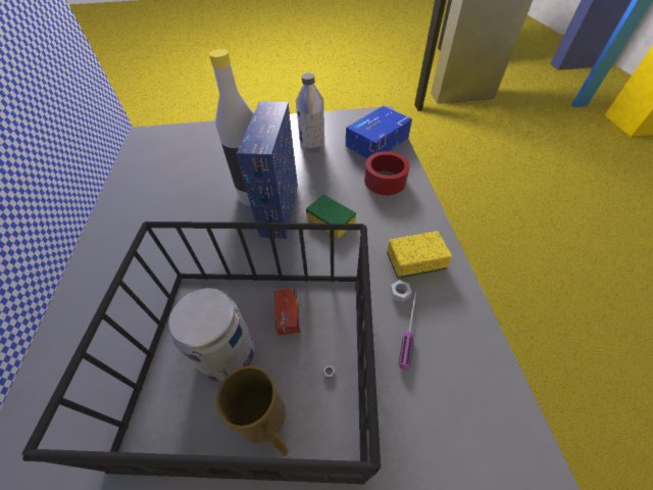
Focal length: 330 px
Question: The nut at pixel (403, 287) — depth? Tell me briefly.
Answer: 23.0 inches.

Question: Please verify whether the lens is less than 40 inches from the jar at pixel (211, 333).
Answer: Yes

Question: How far from point (335, 211) is the sponge at pixel (418, 254)? Tell me briefly.
Answer: Around 7.6 inches, point to point.

Question: In this picture, how far from the camera is the sponge at pixel (418, 254)? Tell me briefly.
Answer: It's roughly 23.2 inches from the lens.

Question: Estimate the camera's range to point (335, 211). Tell me briefly.
Answer: Roughly 26.6 inches from the viewpoint.

Question: Assess if point (205, 470) is at a larger distance from the camera than point (578, 344).
Answer: No

Question: distance from camera to point (362, 463)? Tell me briefly.
Answer: I'd estimate 11.8 inches.

Question: depth from camera for point (181, 455)
Tell me briefly.
Answer: 12.1 inches.

